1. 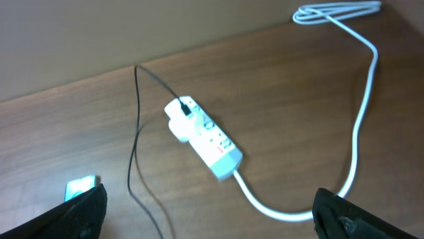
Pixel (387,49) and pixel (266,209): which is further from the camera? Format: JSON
{"result": "pixel (387,49)"}
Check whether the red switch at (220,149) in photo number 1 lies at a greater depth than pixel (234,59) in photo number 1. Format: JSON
{"result": false}
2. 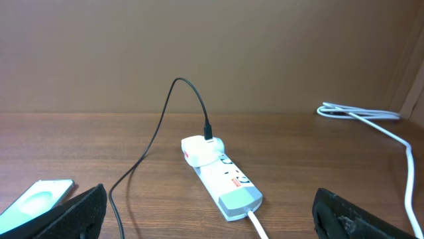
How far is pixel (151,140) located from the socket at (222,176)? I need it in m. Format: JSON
{"result_m": 0.221}
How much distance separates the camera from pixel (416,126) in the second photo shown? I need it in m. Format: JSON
{"result_m": 0.569}
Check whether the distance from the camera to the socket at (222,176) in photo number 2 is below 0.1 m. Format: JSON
{"result": false}
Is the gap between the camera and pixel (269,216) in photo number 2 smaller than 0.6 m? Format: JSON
{"result": true}
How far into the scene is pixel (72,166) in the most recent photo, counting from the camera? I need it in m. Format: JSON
{"result_m": 0.416}
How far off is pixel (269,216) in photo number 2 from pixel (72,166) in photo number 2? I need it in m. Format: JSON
{"result_m": 0.374}
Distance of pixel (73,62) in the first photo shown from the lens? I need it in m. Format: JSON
{"result_m": 0.578}
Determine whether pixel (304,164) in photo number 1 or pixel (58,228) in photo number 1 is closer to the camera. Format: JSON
{"result": "pixel (58,228) in photo number 1"}
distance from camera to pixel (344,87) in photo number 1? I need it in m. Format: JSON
{"result_m": 0.466}
